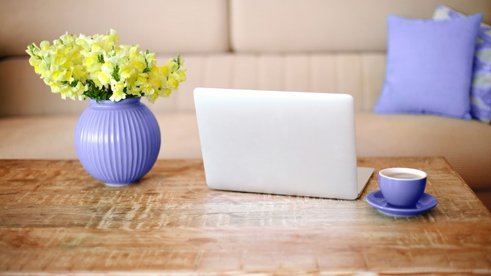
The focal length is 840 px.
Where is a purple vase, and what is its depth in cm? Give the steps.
Pixel: (117, 140)
Edges: (109, 101), (126, 184)
Size in pixels = √((126 - 109)² + (184 - 101)²) = 85 px
True size ≈ 18.9 cm
Distance = focal length · true size / size in pixels = 840 · 18.9 / 85 = 186.8 cm
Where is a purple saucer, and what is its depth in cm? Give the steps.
Pixel: (401, 211)
Edges: (366, 201), (435, 205)
Size in pixels = √((435 - 366)² + (205 - 201)²) = 69 px
True size ≈ 14.0 cm
Distance = focal length · true size / size in pixels = 840 · 14.0 / 69 = 170.4 cm
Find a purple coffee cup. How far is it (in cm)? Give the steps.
Pixel: (402, 186)
Edges: (378, 183), (425, 188)
Size in pixels = √((425 - 378)² + (188 - 183)²) = 47 px
True size ≈ 9.3 cm
Distance = focal length · true size / size in pixels = 840 · 9.3 / 47 = 166.2 cm
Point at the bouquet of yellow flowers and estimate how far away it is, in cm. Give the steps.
Pixel: (102, 69)
Edges: (29, 58), (184, 80)
Size in pixels = √((184 - 29)² + (80 - 58)²) = 157 px
True size ≈ 34.1 cm
Distance = focal length · true size / size in pixels = 840 · 34.1 / 157 = 182.4 cm
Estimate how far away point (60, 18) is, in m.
3.152
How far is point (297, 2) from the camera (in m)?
3.114
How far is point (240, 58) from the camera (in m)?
3.167
